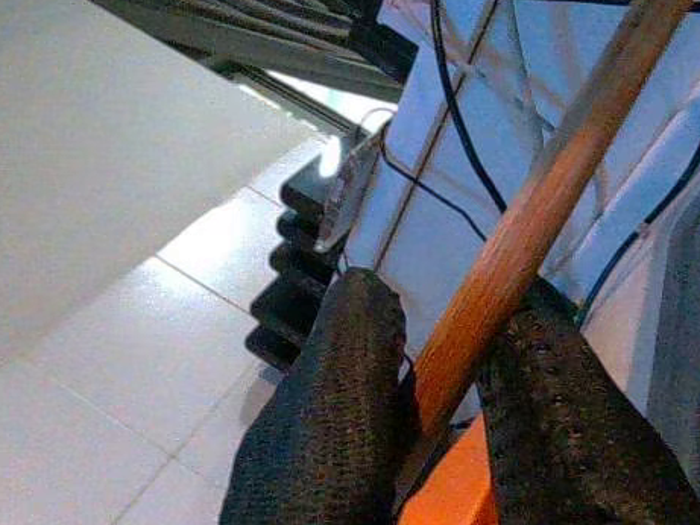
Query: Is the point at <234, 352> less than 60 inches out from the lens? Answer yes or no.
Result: yes
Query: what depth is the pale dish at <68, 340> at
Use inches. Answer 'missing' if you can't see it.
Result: missing
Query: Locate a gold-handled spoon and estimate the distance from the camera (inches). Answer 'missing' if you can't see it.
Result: missing
